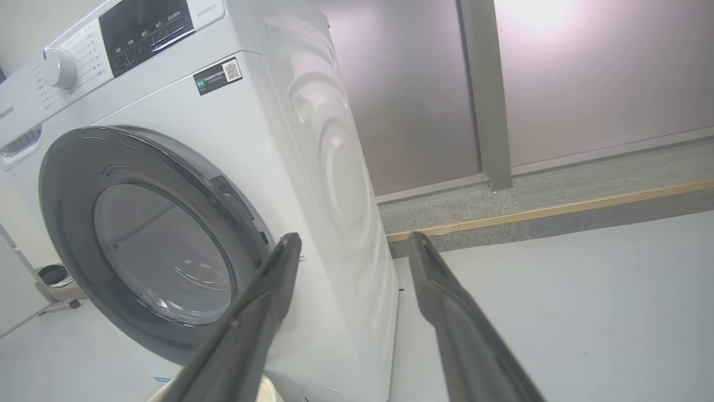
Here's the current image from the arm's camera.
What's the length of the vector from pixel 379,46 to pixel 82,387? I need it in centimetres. 167.2 cm
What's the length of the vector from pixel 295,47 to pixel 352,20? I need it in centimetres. 73.7 cm
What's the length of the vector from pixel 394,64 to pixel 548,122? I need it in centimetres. 66.4 cm
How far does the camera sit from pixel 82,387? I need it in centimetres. 92.6 cm
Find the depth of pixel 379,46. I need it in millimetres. 1077 mm
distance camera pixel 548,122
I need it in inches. 42.8 in
